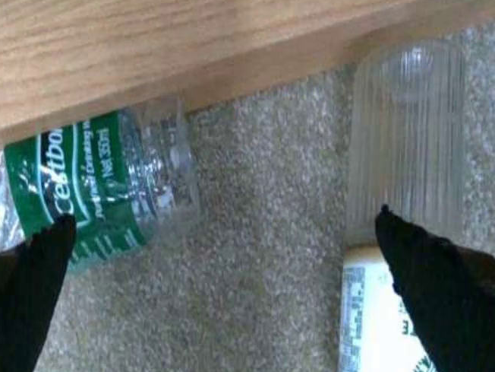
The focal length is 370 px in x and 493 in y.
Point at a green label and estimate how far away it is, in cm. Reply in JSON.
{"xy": [67, 170], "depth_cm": 16.6}
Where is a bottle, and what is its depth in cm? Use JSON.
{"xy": [118, 170], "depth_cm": 16.5}
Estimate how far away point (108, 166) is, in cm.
16.5
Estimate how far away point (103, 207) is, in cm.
16.8
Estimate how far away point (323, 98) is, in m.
0.227
